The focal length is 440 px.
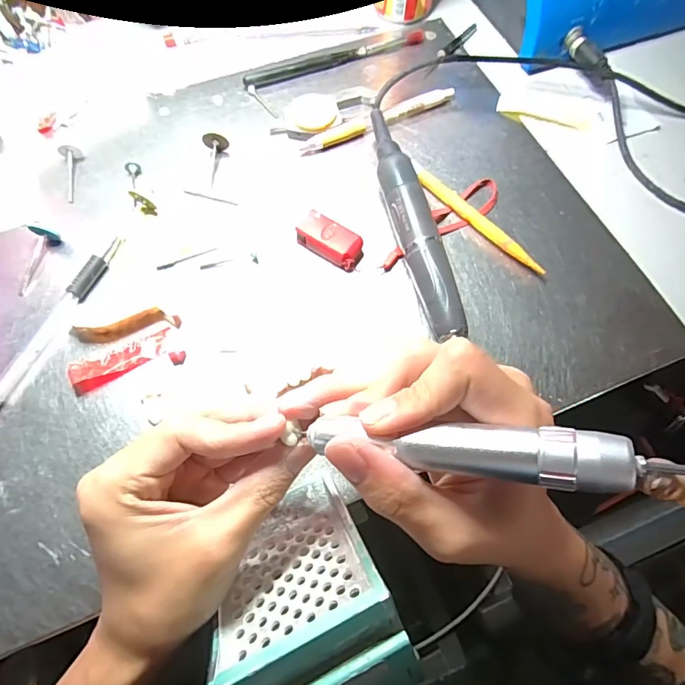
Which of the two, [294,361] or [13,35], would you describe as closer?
[294,361]

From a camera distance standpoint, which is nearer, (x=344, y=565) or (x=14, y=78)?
(x=344, y=565)

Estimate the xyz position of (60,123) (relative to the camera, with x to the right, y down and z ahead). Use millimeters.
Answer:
(-232, -180, 361)

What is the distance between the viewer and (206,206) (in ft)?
1.058

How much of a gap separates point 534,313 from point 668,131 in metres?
0.221

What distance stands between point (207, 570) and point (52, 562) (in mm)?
118

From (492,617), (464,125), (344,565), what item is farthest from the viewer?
(464,125)

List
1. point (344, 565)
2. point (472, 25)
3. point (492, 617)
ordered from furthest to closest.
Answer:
1. point (472, 25)
2. point (492, 617)
3. point (344, 565)

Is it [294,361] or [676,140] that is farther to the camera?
[676,140]

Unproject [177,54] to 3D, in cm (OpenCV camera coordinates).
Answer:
(-14.9, -26.1, 39.7)

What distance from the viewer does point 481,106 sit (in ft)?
1.204

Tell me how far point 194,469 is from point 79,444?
95 millimetres

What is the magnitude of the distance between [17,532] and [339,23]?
46.9cm

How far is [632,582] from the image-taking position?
247 millimetres

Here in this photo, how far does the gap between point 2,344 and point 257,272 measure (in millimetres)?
165

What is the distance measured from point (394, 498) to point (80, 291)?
244mm

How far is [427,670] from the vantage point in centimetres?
30.7

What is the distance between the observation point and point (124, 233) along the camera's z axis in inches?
12.20

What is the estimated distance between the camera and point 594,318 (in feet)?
0.948

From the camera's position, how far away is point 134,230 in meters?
0.311

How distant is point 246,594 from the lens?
0.200m

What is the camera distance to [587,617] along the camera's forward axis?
224mm

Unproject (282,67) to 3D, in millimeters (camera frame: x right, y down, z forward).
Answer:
(-51, -236, 376)
